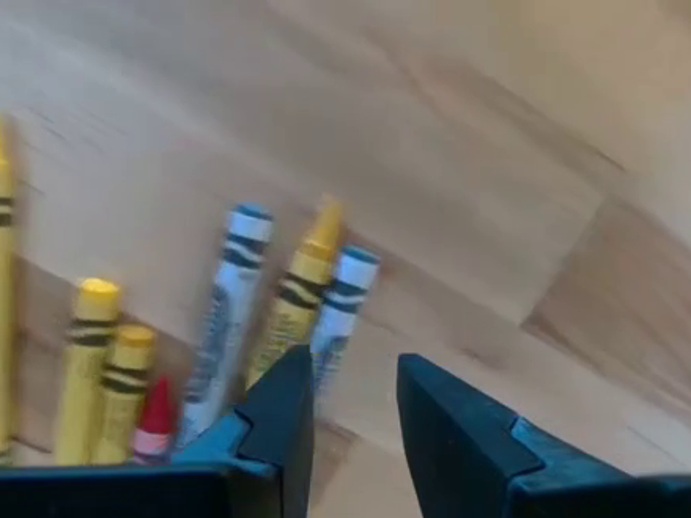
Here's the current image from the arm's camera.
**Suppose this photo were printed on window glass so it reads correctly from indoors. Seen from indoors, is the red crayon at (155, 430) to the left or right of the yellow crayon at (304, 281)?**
left

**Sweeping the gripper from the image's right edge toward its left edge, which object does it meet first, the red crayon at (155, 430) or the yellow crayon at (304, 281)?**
the yellow crayon

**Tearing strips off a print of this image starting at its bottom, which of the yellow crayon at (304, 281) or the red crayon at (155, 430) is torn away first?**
the red crayon

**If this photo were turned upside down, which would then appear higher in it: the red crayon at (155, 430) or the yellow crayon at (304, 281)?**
the red crayon

